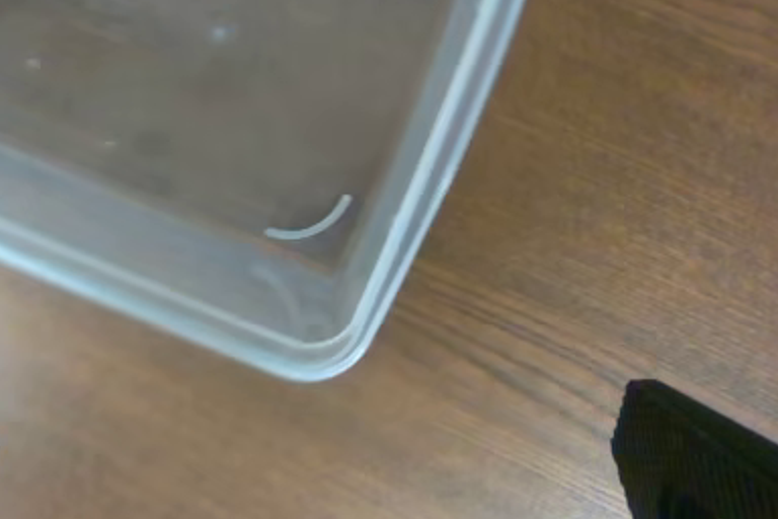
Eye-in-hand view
| fingertip advance needed to reach the container at (x=108, y=29) | 223 millimeters |
| left or right from the jaws to the container at (x=108, y=29) | left |
